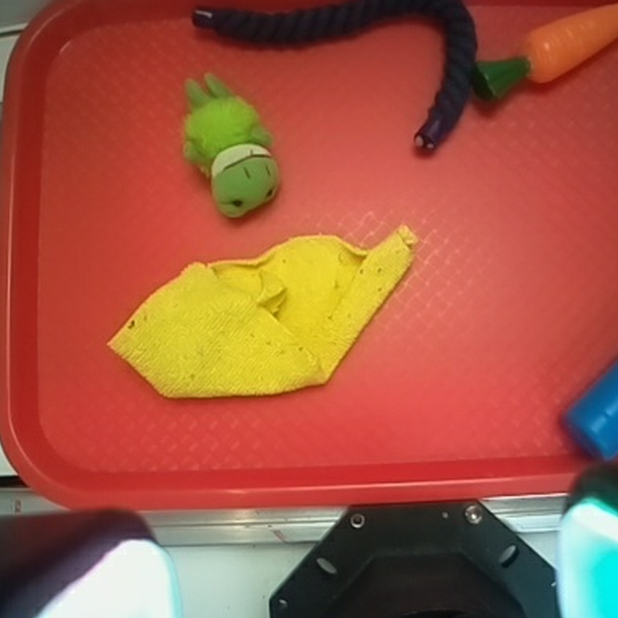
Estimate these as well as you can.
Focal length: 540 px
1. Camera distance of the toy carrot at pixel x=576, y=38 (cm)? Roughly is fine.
It's roughly 31 cm from the lens.
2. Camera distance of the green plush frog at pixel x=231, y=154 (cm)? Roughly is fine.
Its depth is about 29 cm.
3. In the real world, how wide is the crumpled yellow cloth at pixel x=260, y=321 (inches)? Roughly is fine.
That'd be about 3 in.
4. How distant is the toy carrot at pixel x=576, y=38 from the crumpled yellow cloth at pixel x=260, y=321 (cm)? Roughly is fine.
Just about 25 cm.
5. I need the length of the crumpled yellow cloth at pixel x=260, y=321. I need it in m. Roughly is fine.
Estimated 0.16 m.
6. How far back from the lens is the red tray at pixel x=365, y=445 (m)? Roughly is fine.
It's 0.30 m away.
